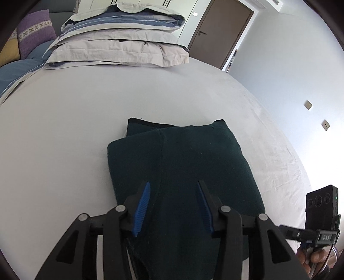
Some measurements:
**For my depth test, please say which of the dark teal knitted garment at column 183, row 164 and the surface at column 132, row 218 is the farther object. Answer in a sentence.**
Looking at the dark teal knitted garment at column 183, row 164 and the surface at column 132, row 218, the one further back is the dark teal knitted garment at column 183, row 164.

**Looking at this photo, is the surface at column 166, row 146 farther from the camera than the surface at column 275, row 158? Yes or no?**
No.

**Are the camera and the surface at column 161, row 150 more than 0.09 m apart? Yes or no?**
Yes.

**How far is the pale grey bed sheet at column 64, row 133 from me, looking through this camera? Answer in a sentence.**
The distance between the camera and the pale grey bed sheet at column 64, row 133 comes out to 0.174 m.

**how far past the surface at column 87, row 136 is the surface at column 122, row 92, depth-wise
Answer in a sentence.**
Relative to the camera, the surface at column 122, row 92 is deeper than the surface at column 87, row 136 by 0.117 m.

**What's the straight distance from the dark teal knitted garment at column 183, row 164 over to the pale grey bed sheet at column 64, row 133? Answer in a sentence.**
The direct distance between the dark teal knitted garment at column 183, row 164 and the pale grey bed sheet at column 64, row 133 works out to 0.211 m.

